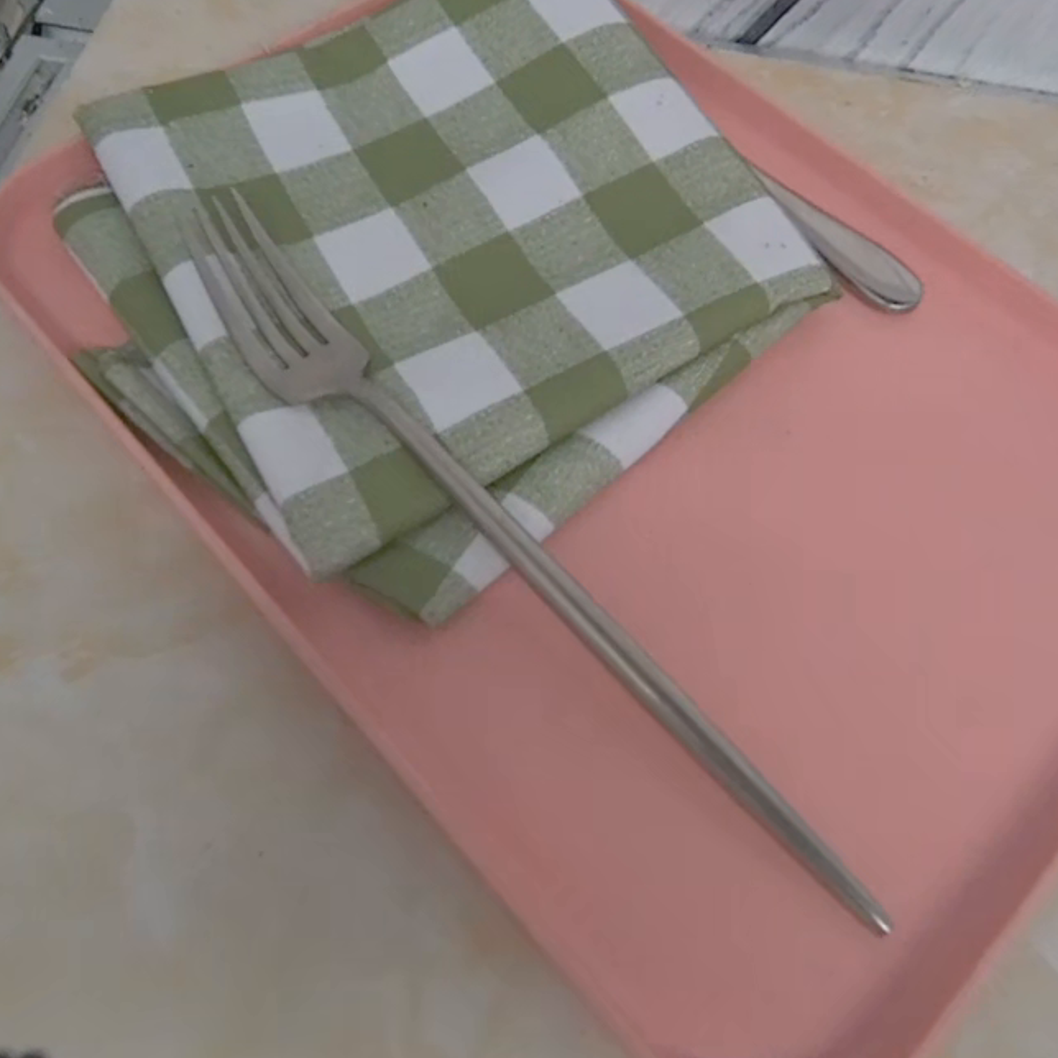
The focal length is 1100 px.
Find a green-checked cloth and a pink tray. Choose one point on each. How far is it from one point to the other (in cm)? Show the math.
Green-checked cloth: at (472, 156), depth ≈ 31.9 cm
Pink tray: at (942, 546), depth ≈ 27.5 cm
Offset in the image plane ≈ 15.6 cm
Depth offset = 31.9 − 27.5 = 4.4 cm
Distance = √(offset in the image plane² + depth offset²) = √(15.6² + 4.4²) = 16.2 cm
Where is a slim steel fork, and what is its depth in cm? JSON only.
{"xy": [296, 340], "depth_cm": 28.2}
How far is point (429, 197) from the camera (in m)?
0.31
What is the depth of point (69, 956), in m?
0.21
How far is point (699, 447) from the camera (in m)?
0.29
